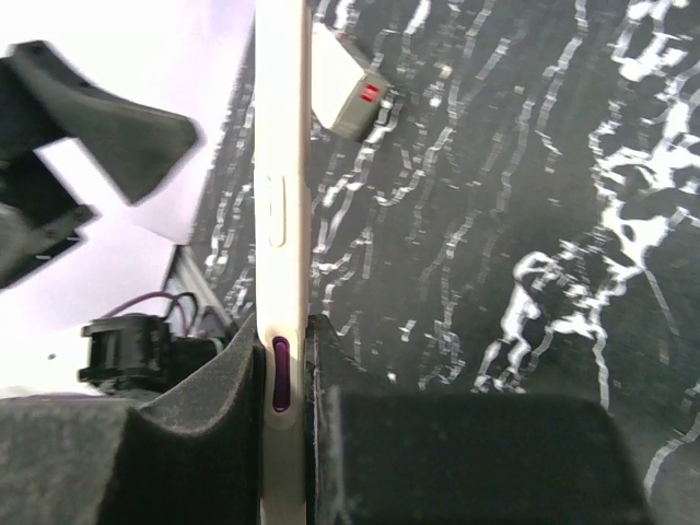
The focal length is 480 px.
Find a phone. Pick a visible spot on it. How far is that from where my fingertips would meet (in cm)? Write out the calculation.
Where the fingertips would meet: at (288, 323), depth ~ 14.9 cm
Phone: at (284, 469), depth ~ 10.7 cm
Ahead = object depth - fingertip depth = 10.7 - 14.9 = -4.2 cm
Right of the fingertips ~ 0.1 cm
Down from the fingertips ~ 2.8 cm
Straight-line distance = sqrt(ahead**2 + right**2 + down**2) = sqrt((-4.2)**2 + 0.1**2 + 2.8**2) = 5.0 cm
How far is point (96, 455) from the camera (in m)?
0.034
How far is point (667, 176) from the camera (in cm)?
20.6
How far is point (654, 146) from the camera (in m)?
0.213
